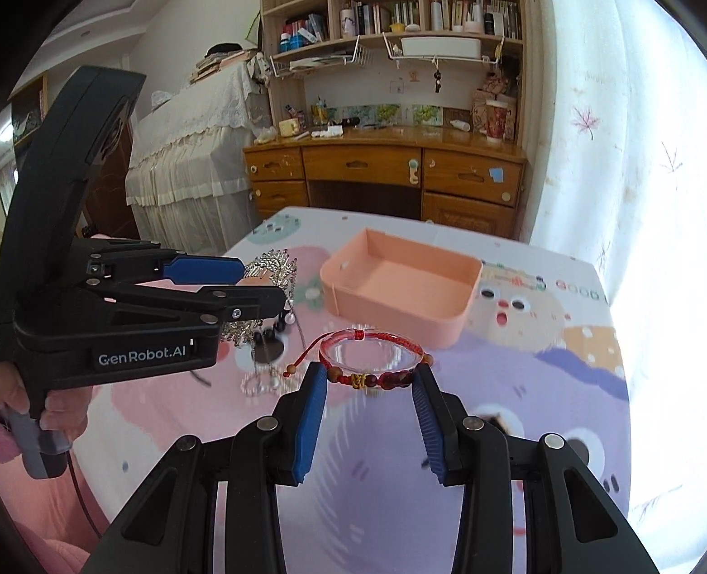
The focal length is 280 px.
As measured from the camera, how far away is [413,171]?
88.3cm

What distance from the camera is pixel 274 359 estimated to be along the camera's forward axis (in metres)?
0.296

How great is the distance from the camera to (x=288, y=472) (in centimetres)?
5.8

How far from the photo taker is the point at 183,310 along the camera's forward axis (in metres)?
0.096

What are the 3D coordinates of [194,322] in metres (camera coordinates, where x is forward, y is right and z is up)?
(0.085, -0.055, -0.011)

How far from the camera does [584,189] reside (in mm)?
378

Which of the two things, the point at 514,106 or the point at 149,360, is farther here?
the point at 514,106

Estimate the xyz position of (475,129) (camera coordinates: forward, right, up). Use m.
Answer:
(1.013, 0.531, 0.718)

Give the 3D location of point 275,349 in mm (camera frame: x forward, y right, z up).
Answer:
(305, -89, -71)

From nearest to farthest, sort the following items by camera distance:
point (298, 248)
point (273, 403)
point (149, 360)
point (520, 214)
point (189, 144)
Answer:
point (149, 360)
point (273, 403)
point (298, 248)
point (520, 214)
point (189, 144)

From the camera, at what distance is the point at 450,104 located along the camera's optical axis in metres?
1.077

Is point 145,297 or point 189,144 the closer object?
point 145,297

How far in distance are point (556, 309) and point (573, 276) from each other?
0.351 ft

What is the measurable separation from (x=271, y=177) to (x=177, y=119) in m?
0.886

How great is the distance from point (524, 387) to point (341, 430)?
0.187 m

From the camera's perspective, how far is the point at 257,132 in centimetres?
112.5

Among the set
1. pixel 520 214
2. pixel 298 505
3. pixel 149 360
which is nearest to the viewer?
pixel 149 360

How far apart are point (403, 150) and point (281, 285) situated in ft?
2.780

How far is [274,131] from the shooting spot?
1.117 meters

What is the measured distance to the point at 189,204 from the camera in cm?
137.7

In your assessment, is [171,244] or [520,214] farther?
[171,244]

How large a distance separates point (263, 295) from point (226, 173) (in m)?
1.344

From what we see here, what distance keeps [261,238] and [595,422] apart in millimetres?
590
